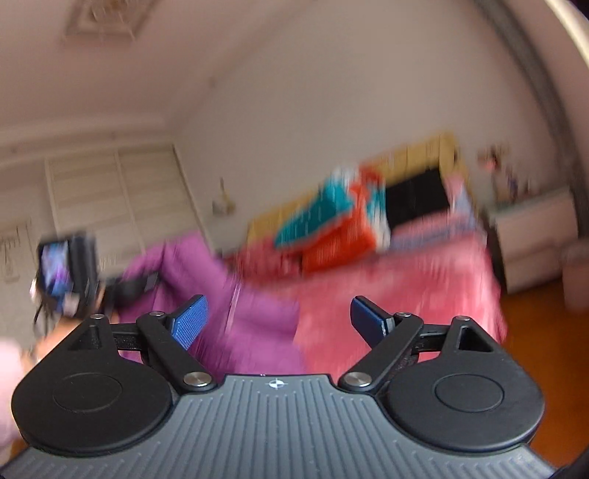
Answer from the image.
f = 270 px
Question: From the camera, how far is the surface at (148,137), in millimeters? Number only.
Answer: 2681

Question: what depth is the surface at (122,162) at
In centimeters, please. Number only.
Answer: 247.1

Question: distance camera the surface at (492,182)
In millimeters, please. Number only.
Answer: 1294

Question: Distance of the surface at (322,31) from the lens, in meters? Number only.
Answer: 1.623

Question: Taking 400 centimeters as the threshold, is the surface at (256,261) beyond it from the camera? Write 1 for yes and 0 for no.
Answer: 0

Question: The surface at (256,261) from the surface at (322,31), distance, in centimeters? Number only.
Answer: 177.9

